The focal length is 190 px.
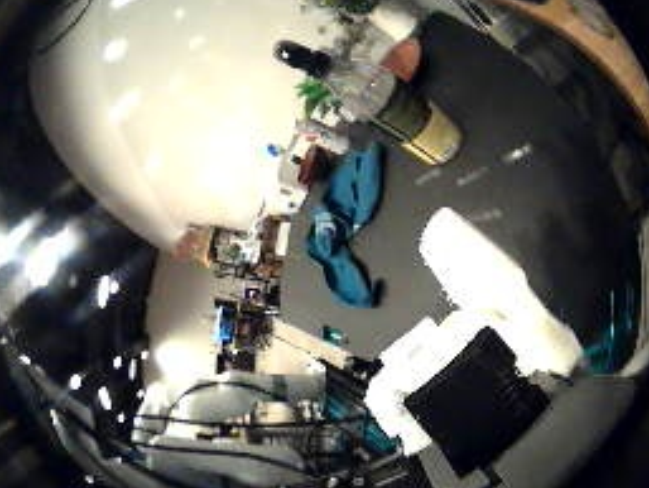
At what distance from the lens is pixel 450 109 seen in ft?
0.820

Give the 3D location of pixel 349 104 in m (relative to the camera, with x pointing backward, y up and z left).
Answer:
(-0.200, 0.173, -0.031)

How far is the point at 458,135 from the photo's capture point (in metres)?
0.223

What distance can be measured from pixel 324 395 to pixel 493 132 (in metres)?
0.775

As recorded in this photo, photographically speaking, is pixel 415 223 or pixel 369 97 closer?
pixel 369 97

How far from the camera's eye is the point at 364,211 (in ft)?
1.414

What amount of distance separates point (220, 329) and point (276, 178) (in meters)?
5.019

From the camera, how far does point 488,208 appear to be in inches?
7.52

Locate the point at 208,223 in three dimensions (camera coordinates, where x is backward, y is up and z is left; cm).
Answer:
(-243.4, 25.5, 163.6)

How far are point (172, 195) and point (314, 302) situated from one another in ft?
7.322

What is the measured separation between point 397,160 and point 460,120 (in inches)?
6.32

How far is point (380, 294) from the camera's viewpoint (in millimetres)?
354

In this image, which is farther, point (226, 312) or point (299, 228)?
point (226, 312)

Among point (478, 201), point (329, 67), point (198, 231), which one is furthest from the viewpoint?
point (198, 231)

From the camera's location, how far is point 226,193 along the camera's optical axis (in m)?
1.711

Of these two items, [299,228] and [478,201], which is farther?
[299,228]

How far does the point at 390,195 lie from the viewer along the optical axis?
1.258 ft

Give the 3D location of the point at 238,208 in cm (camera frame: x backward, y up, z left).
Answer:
(-195.3, 37.1, 93.7)

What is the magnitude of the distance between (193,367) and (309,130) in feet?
21.166

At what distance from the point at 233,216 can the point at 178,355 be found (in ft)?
16.731

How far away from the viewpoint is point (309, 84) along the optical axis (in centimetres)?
48.6

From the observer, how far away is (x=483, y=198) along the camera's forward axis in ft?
0.650

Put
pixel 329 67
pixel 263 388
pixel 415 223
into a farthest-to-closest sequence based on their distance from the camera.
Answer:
pixel 263 388 > pixel 415 223 > pixel 329 67
